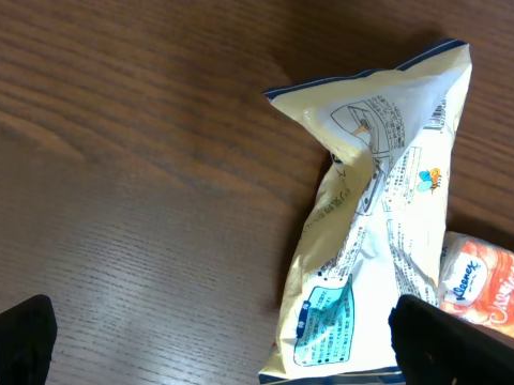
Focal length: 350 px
Need the vertical delta between the gripper's pointing axis and the barcode seen at (437, 121) in tool coordinates.
Up by 0.022 m
Relative to the gripper, how far over to the left or right is the barcode seen at (437, 121)?
Right by 0.126 m
What's the approach-axis offset to the barcode seen at (437, 121) from the fingertips?
Approximately 0.126 m
